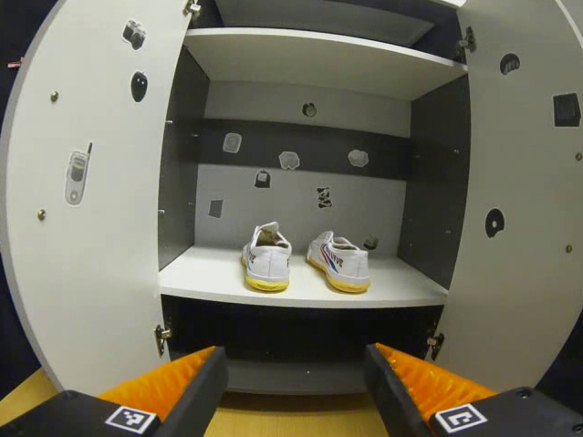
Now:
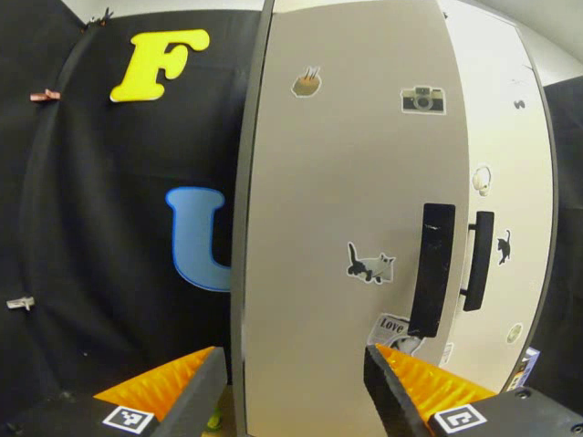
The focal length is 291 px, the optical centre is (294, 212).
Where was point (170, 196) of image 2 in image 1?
hidden
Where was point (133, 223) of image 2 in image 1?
hidden
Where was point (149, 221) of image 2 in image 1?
hidden
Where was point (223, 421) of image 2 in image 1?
hidden
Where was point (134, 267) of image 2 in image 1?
hidden
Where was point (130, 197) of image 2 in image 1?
hidden
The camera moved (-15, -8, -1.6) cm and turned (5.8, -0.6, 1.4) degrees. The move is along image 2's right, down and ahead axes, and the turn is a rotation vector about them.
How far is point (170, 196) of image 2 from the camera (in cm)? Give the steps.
In image 1: hidden, so can't triangulate
Depth by eye ≈ 72.9 cm
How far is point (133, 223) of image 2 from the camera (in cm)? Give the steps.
In image 1: hidden, so can't triangulate
Depth by eye ≈ 70.9 cm
